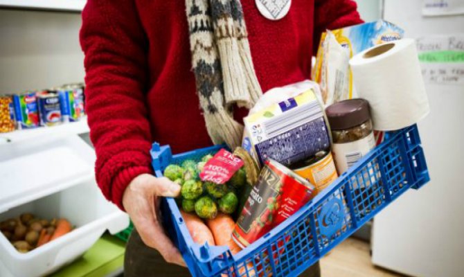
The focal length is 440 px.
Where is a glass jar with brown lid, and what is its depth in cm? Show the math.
Position in the image: (350, 131)
Edges: (345, 170), (351, 99)
Size in the image = √((351 - 345)² + (170 - 99)²) = 71 px
True size ≈ 9.8 cm
Depth = focal length · true size / size in the image = 440 · 9.8 / 71 = 60.7 cm
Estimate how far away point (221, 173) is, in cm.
59.9
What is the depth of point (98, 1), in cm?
72.4
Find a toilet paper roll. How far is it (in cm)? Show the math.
Position in the image: (391, 84)
Edges: (379, 45), (404, 127)
Size in the image = √((404 - 379)² + (127 - 45)²) = 86 px
True size ≈ 11.5 cm
Depth = focal length · true size / size in the image = 440 · 11.5 / 86 = 58.8 cm
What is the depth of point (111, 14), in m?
0.728
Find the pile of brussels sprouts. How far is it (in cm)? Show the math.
Position in the image: (205, 190)
Edges: (164, 173), (238, 201)
Size in the image = √((238 - 164)² + (201 - 173)²) = 79 px
True size ≈ 11.3 cm
Depth = focal length · true size / size in the image = 440 · 11.3 / 79 = 62.9 cm
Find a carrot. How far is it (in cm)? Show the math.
Position in the image: (224, 231)
Edges: (216, 217), (235, 253)
Size in the image = √((235 - 216)² + (253 - 217)²) = 41 px
True size ≈ 5.8 cm
Depth = focal length · true size / size in the image = 440 · 5.8 / 41 = 62.2 cm
